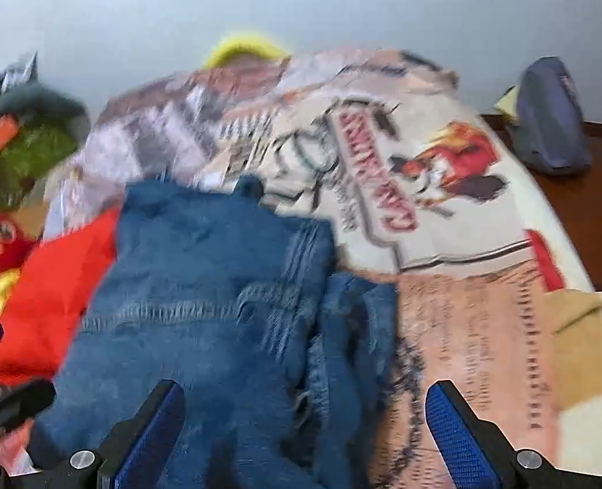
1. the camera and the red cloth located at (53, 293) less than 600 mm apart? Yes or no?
yes
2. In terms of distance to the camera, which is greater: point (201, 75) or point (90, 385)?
point (201, 75)
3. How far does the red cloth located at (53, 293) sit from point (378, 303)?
410 mm
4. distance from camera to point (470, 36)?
1106 mm
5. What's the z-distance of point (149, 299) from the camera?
235 mm
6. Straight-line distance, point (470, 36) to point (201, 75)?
1057 mm
